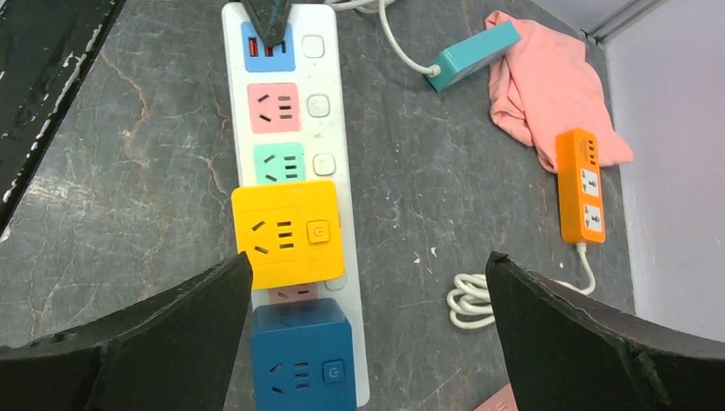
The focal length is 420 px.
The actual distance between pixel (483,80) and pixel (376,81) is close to 180 mm.
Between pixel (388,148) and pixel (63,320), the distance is 324 mm.
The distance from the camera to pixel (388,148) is 462 mm.
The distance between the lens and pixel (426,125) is 500 mm.
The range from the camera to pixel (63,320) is 285 mm.
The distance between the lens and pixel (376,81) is 485 mm.
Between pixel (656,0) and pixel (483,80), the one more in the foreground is pixel (483,80).
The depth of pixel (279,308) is 270 mm.
